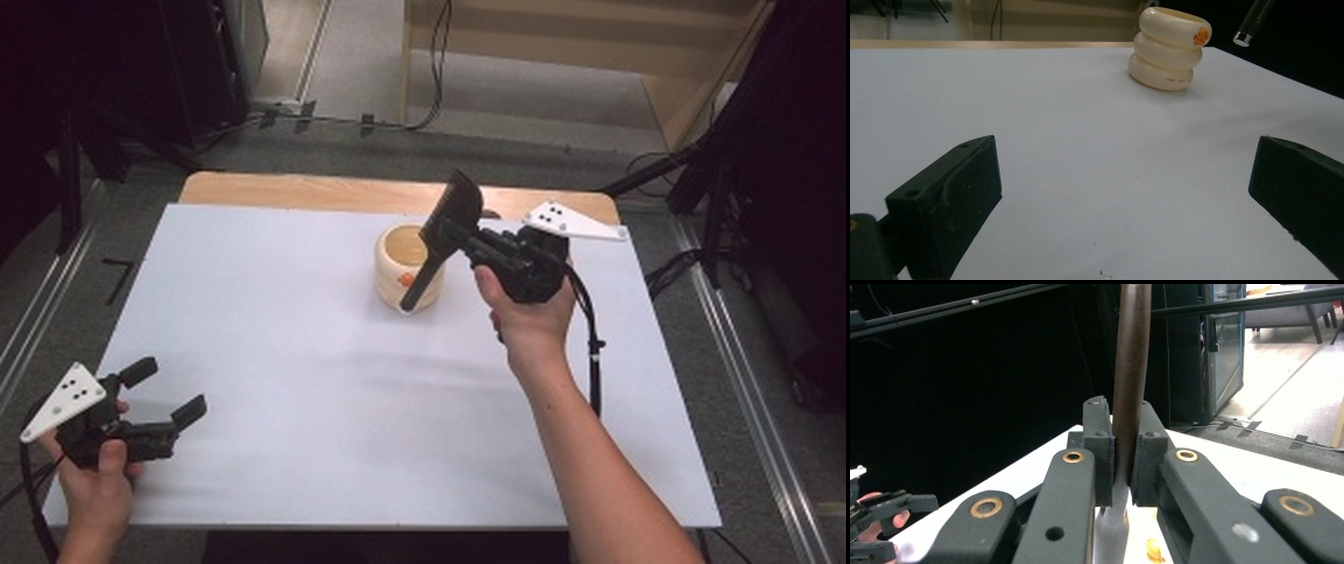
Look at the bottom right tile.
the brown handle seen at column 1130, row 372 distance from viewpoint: 8.0 cm
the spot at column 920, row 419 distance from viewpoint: 101.1 cm
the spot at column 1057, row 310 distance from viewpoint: 122.5 cm
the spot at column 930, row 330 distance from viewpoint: 94.8 cm
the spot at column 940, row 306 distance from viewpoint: 90.5 cm
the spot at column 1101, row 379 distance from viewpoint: 150.2 cm
